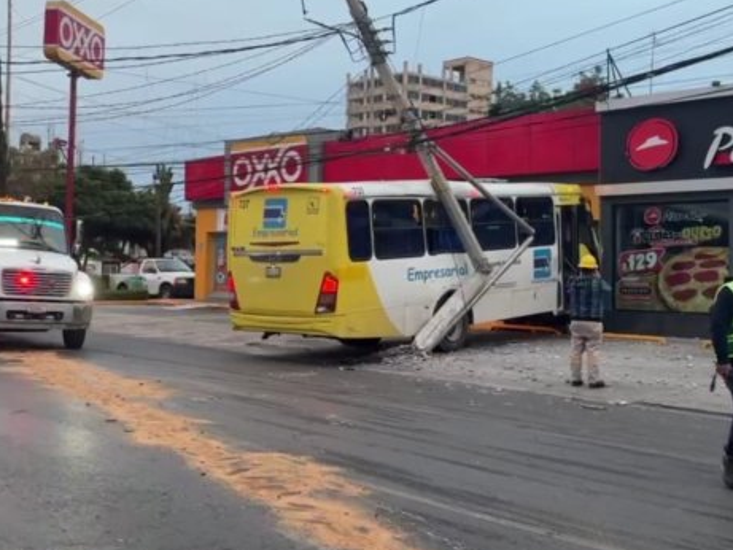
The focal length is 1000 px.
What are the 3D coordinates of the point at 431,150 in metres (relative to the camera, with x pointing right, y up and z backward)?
(1.09, 2.11, -17.06)

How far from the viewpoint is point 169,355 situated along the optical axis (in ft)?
53.5

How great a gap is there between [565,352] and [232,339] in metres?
6.52

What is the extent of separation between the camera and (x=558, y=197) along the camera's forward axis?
62.3ft

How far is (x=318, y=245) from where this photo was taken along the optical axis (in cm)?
1517

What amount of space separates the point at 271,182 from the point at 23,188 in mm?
34394

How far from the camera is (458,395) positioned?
12.7 m

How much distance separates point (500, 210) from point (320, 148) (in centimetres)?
1104

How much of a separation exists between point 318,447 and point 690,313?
14.0 meters

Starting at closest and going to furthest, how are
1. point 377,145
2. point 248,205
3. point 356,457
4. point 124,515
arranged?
point 124,515, point 356,457, point 248,205, point 377,145

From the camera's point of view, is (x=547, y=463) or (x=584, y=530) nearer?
(x=584, y=530)

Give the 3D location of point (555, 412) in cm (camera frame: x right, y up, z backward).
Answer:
(211, -154, -1143)

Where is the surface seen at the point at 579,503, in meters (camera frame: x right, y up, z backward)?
(1.41, -1.52, -6.80)

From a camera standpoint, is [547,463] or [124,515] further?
[547,463]

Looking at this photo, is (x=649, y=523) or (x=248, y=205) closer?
(x=649, y=523)

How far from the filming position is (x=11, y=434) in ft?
27.3

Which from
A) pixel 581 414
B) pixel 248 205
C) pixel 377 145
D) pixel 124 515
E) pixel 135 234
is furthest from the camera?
pixel 135 234

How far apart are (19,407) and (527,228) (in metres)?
10.8

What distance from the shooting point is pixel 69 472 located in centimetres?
697

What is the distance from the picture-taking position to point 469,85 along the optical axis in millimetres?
50439

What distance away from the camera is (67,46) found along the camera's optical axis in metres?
33.2

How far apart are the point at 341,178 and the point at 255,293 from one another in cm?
1172

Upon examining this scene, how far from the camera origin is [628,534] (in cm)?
603
